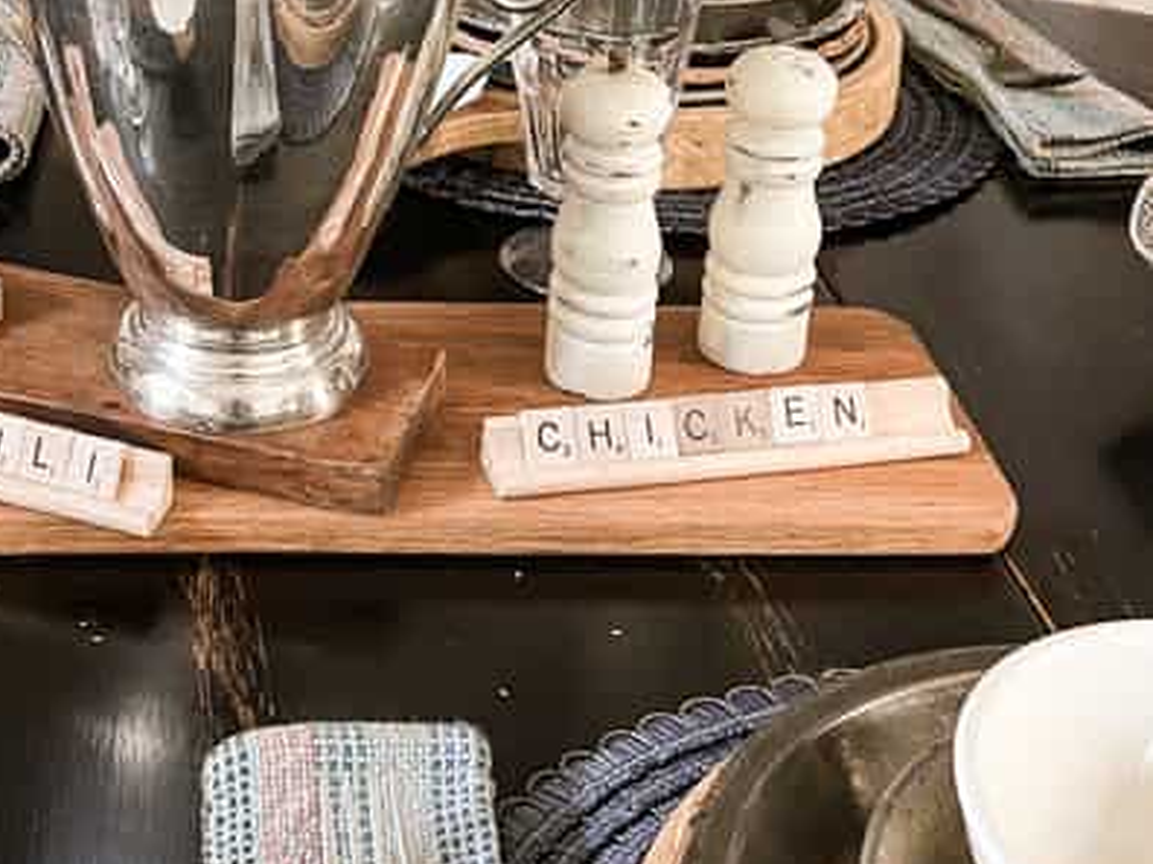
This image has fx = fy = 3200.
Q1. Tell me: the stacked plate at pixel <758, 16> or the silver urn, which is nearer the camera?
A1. In the comparison between the stacked plate at pixel <758, 16> and the silver urn, the closer to the camera is the silver urn.

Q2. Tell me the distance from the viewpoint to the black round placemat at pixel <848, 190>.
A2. The distance from the camera to the black round placemat at pixel <848, 190> is 1.61 m.

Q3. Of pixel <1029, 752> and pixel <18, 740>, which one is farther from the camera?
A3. Depth comparison of pixel <18, 740> and pixel <1029, 752>: the farther is pixel <18, 740>.

